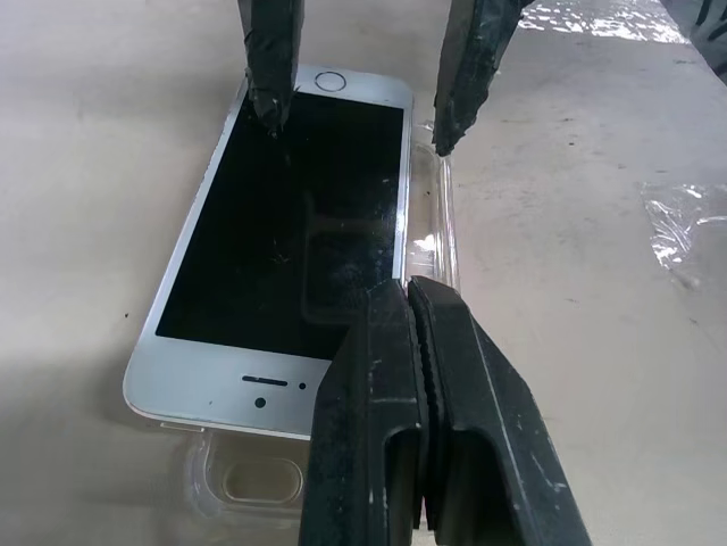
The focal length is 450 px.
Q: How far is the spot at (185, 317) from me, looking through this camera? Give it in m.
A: 0.101 meters
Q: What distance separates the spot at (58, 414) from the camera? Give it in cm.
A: 10.0 centimeters
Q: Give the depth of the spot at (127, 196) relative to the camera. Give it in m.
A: 0.134 meters
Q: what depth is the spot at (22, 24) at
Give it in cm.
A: 17.2 centimeters
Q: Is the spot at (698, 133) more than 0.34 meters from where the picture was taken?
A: no
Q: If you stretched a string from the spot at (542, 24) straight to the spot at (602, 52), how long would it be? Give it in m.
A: 0.032 meters
